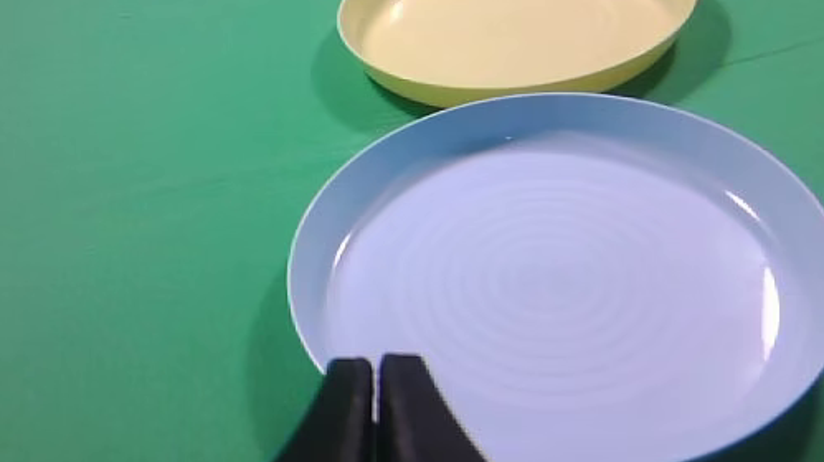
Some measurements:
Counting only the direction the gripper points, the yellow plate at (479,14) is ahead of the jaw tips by 15.7 in.
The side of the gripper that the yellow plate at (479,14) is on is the right.
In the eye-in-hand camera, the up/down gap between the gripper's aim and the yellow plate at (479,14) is 0.1 in up.
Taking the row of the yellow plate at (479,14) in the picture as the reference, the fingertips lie below it.
